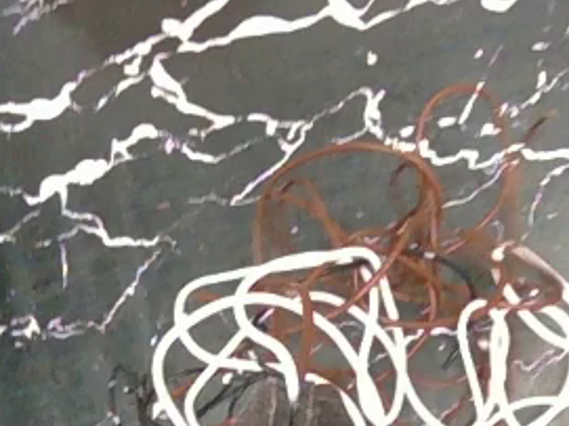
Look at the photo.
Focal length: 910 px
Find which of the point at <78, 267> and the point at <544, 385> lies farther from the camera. the point at <78, 267>
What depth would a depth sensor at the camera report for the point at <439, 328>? 0.312 m
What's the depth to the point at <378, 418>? 0.309 m
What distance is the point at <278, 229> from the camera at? 0.336 m
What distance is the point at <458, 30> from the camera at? 0.339 m
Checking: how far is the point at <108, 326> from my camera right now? 0.343 m
